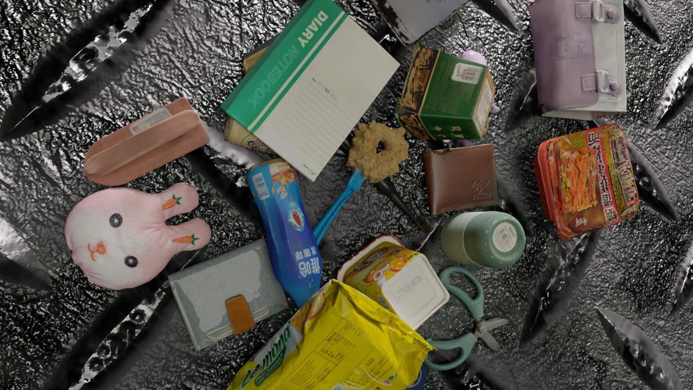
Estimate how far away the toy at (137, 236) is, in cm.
60.1
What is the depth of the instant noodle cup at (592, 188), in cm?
82.8
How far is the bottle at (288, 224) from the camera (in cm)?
64.4
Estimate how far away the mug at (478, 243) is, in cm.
74.5
